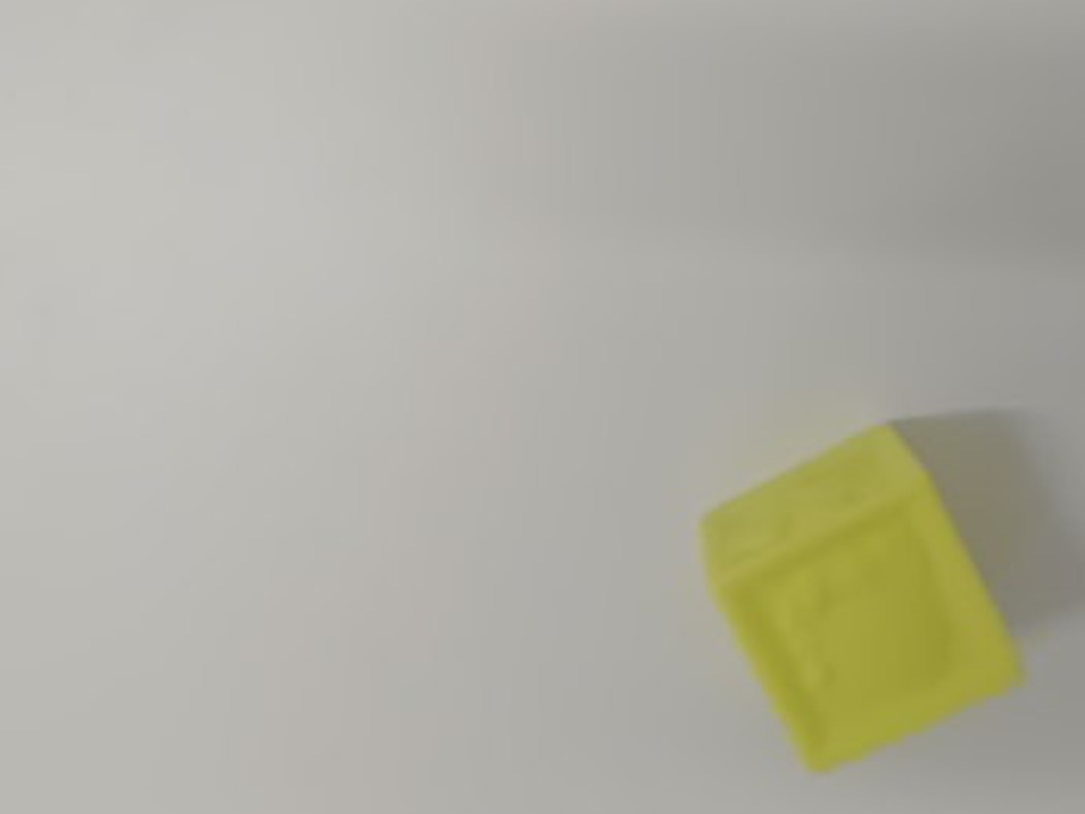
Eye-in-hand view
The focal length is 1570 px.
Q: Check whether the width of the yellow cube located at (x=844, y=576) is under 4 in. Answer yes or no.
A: yes
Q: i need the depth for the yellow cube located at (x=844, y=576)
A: I'd say 35.2 cm.
